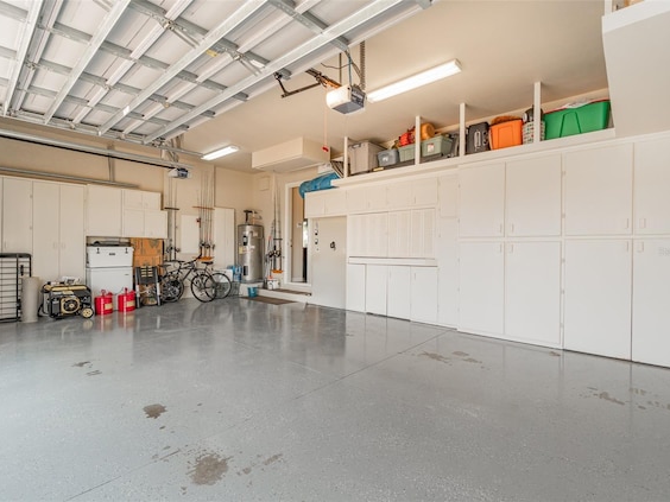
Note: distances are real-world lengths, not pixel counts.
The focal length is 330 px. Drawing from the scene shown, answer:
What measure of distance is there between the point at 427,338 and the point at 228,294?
529 centimetres

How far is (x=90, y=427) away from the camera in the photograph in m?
2.18

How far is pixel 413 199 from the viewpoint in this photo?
5.72 metres

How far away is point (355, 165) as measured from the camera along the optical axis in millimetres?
6230

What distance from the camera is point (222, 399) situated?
265 centimetres

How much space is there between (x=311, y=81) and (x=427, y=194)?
2615 millimetres

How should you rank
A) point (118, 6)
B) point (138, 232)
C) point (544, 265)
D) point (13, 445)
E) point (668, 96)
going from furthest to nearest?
1. point (138, 232)
2. point (544, 265)
3. point (668, 96)
4. point (118, 6)
5. point (13, 445)

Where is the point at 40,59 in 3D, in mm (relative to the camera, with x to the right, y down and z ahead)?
(-3032, -1969, 3286)

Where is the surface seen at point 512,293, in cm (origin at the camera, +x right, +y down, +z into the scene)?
(238, 58, 458)

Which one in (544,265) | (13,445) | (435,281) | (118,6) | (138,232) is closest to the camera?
(13,445)

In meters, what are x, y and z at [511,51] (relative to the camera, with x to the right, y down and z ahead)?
(1.85, -2.10, 3.58)

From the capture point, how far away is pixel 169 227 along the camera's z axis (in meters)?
7.51

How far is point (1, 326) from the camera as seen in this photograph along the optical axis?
486 cm

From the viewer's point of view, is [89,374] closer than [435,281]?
Yes

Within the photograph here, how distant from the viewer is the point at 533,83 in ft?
14.0

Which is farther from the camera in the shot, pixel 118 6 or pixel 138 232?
pixel 138 232

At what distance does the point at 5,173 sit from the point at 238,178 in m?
4.64

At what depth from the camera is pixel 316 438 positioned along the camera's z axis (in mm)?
2135

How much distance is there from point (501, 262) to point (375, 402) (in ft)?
9.77

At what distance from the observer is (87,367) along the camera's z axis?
3.27m

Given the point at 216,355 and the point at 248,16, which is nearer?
the point at 248,16

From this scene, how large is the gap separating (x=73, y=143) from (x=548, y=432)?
7.37m

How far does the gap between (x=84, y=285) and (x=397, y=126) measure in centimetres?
624
